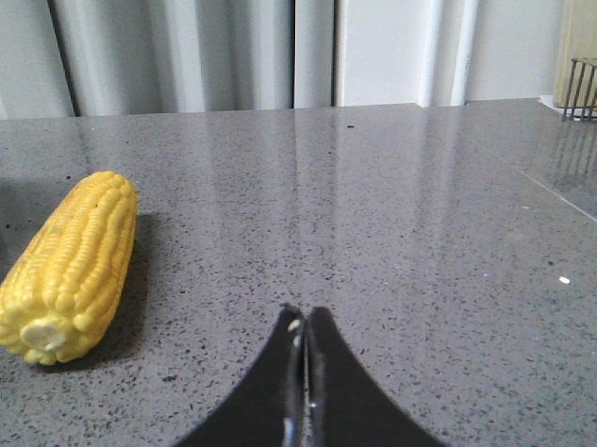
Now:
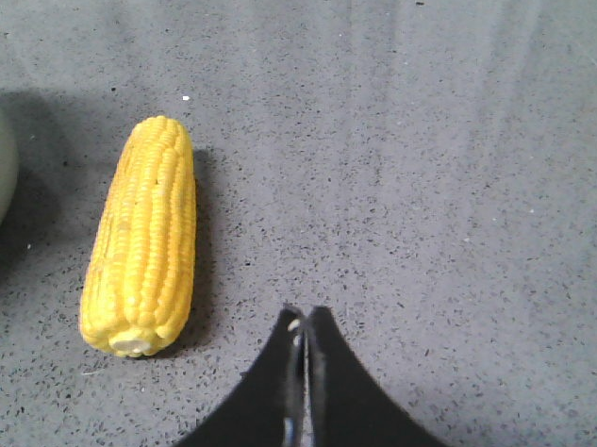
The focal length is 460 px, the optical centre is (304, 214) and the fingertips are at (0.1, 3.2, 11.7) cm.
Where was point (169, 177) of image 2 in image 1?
[109, 205]
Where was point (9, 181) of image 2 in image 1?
out of view
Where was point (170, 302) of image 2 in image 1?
[93, 290]
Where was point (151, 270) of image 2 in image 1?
[77, 260]
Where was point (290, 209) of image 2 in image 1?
[229, 251]
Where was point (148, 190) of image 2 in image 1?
[86, 209]
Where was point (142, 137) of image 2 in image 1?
[89, 181]
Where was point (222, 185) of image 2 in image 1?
[163, 237]
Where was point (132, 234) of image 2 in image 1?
[64, 236]
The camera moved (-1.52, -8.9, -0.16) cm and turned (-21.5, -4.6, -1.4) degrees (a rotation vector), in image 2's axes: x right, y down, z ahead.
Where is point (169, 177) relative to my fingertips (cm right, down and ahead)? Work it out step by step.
Same point in image 1: (109, 205)
Lens distortion: small
With the camera's turn undone = (109, 205) rotated by (21.5, 4.6, 1.4) degrees = (140, 21)
Disparity in y = 21 - 177 = -156 px
Pixels from centre = 21 - 214 = -193 px
Depth = (focal length * move down - pixels from centre * move ahead) / disparity = (460 * (-8.9) - (-193) * (-0.16)) / (-156) = (-4094 - 30.88) / (-156) = -4124.88 / (-156) = 26.4 cm
Right of the camera = (x - centre x) * depth / focal length = (169 - 304) * 26.4 / 460 = -7.7 cm
Down from the camera = (y - centre y) * depth / focal length = (177 - 214) * 26.4 / 460 = -2.1 cm
Offset = (right, down, depth) - fingertips = (-7.7, -2.1, 26.4) - (0.1, 3.2, 11.7) = (-7.8, -5.3, 14.7) cm
If I closed now, would that point be between the fingertips? no
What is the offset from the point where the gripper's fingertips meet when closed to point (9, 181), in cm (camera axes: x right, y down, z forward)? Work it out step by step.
Same point in image 1: out of view, so can't triangulate
Estimated depth ≈ 29.7 cm
Right of the camera ≈ -18.8 cm
Down from the camera ≈ -2.1 cm
Offset = (right, down, depth) - fingertips = (-18.8, -2.1, 29.7) - (0.1, 3.2, 11.7) = (-18.9, -5.3, 18.0) cm
If I closed now, would that point be between the fingertips? no
